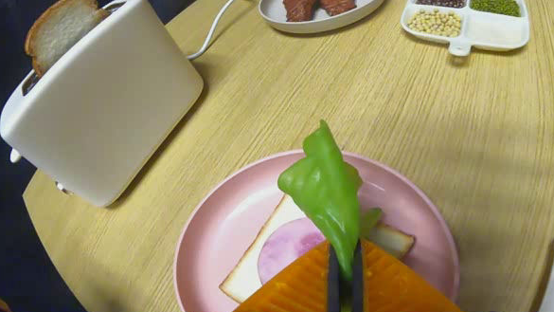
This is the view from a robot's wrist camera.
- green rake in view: No
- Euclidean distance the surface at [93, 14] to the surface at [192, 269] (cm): 27.5
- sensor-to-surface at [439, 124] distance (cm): 24.1
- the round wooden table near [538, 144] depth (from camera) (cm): 18.9
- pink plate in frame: Yes
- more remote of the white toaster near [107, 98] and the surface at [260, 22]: surface at [260, 22]
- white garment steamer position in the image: White garment steamer not found
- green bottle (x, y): No green bottle visible
